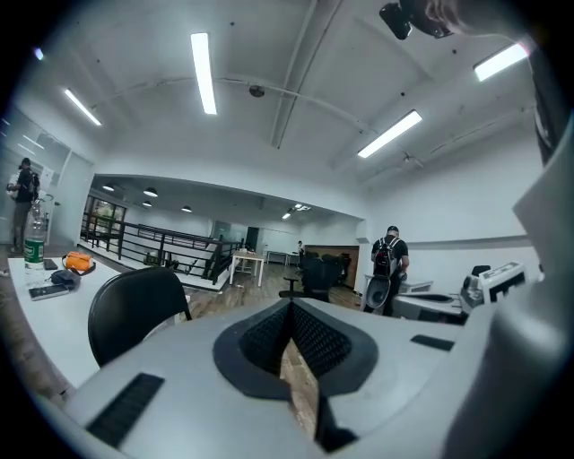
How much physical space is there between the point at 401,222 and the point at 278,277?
4.244 metres

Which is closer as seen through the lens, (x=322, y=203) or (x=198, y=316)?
(x=198, y=316)

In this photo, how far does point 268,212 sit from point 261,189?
252.6 cm

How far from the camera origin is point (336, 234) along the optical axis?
528.1 cm

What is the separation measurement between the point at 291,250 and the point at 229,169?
398.6 centimetres

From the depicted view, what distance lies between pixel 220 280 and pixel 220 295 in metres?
0.766

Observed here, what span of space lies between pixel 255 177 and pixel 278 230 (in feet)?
9.649

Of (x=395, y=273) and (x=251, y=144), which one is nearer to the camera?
(x=395, y=273)

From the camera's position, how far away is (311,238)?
5.948 meters

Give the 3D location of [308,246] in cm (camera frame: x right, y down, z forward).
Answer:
(90.7, 61.0, 591.1)

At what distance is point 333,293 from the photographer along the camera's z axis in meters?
3.508

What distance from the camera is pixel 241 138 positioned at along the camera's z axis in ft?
9.621

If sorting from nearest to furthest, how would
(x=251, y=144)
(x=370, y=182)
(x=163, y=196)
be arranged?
(x=251, y=144) → (x=370, y=182) → (x=163, y=196)

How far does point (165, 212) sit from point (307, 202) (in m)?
5.782

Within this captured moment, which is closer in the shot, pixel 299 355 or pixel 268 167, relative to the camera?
pixel 299 355

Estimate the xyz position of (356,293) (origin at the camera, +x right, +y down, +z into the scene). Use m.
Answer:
(2.020, 1.823, 3.582)

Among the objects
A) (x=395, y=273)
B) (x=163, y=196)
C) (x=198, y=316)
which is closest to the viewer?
(x=198, y=316)

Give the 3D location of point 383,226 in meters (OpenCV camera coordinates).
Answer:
(2.526, -0.160, 3.179)

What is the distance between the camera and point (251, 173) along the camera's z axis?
9.700ft

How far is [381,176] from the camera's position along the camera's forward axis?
311.0cm

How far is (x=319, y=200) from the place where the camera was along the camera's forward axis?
3.291 m

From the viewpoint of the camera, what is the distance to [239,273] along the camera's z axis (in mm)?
4444

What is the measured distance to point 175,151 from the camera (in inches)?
100.11
